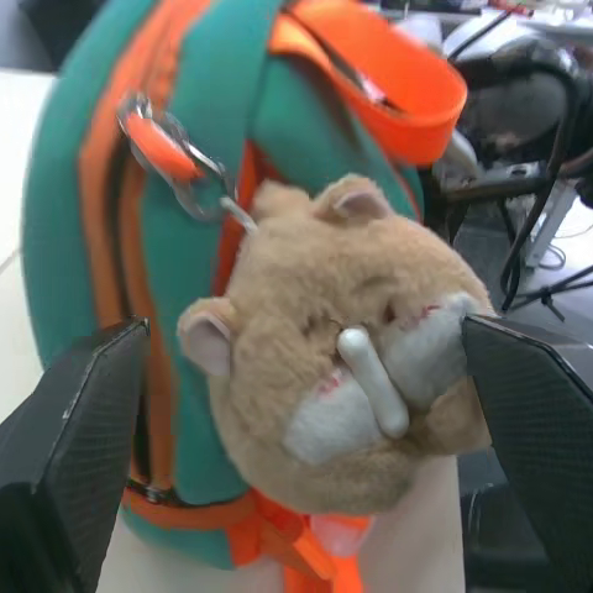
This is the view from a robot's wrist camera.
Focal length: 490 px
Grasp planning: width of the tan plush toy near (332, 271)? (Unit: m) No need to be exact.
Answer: Maybe 0.07 metres.
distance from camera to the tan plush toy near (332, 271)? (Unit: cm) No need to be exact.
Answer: 11 centimetres.
